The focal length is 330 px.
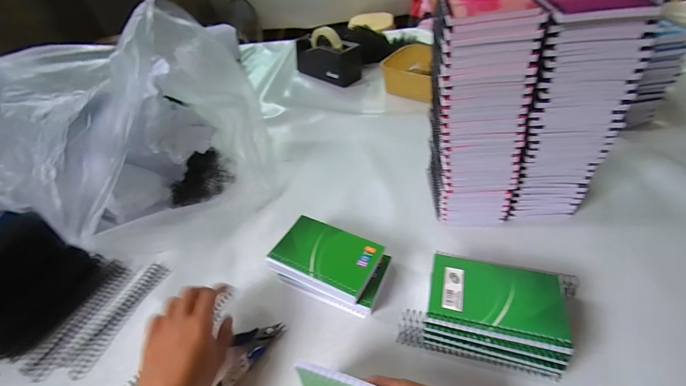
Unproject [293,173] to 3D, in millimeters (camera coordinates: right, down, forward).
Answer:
(-89, -35, 599)

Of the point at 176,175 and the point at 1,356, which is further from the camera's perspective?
the point at 176,175

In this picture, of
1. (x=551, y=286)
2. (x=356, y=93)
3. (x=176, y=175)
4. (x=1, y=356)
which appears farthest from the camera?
(x=356, y=93)

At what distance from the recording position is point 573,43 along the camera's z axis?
1.047ft

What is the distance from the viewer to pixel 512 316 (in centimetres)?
32.5

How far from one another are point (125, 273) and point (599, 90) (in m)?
0.65

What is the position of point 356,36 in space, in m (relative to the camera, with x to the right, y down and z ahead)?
(0.041, -0.466, 0.978)

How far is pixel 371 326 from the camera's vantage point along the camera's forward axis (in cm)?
39.0

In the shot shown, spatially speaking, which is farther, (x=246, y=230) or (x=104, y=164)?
(x=246, y=230)

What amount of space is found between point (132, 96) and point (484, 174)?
1.520 feet

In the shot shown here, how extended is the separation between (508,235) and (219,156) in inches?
21.86

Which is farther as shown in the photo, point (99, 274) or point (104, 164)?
point (99, 274)

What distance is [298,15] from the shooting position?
2099mm

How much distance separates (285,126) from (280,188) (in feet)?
0.81

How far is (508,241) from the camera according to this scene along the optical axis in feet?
1.52

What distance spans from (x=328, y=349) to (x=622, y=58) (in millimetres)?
428

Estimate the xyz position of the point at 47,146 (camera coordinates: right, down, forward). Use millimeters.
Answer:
(-330, -52, 368)

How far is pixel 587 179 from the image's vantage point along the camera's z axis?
1.400 feet

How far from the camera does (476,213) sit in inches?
18.42

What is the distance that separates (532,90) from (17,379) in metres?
0.67

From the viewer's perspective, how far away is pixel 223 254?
19.57 inches

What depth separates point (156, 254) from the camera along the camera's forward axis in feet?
1.60

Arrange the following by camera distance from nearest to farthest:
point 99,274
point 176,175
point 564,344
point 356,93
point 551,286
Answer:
point 564,344 → point 551,286 → point 99,274 → point 176,175 → point 356,93
